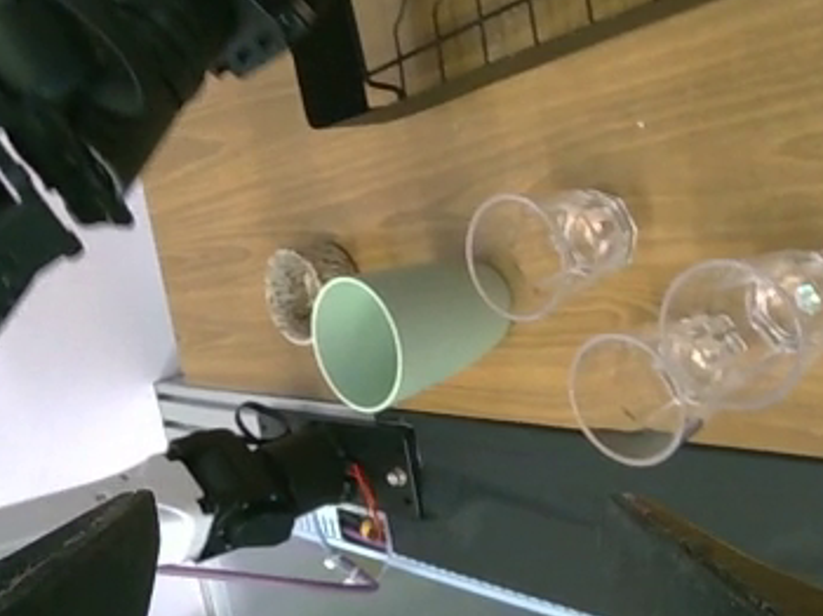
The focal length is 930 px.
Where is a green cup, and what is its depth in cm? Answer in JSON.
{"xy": [398, 327], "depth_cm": 49.0}
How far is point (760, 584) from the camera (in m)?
0.099
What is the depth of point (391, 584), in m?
0.743
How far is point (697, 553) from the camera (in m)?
0.111
